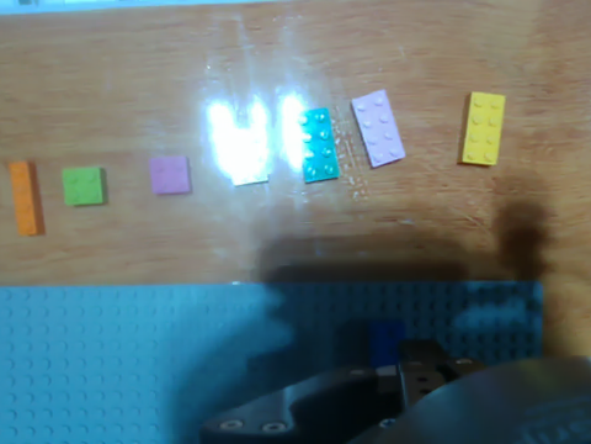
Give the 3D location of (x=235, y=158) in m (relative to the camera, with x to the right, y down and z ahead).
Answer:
(-0.027, -0.029, 0.257)

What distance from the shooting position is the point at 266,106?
260 mm

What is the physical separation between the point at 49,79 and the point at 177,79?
5.6 centimetres

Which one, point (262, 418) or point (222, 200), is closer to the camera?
point (262, 418)

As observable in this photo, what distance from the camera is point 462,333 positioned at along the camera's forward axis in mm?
267

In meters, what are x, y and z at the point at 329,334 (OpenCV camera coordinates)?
(0.016, 0.054, 0.265)

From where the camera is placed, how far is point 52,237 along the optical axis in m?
0.26

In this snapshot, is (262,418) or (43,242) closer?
(262,418)

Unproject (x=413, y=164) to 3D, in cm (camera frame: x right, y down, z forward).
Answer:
(5.6, -2.7, 26.4)

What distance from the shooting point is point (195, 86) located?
25.9 centimetres

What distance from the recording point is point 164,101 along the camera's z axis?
25.9 cm

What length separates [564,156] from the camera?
266 millimetres

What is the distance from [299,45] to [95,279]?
0.472ft

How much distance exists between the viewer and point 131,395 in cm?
26.3

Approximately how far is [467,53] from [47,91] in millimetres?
194

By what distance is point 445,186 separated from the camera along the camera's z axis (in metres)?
0.27

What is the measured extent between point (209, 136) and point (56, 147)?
2.71 inches

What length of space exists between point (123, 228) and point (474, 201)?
0.17 m

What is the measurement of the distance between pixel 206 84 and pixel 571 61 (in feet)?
0.57

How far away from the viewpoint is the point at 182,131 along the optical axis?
26.0cm
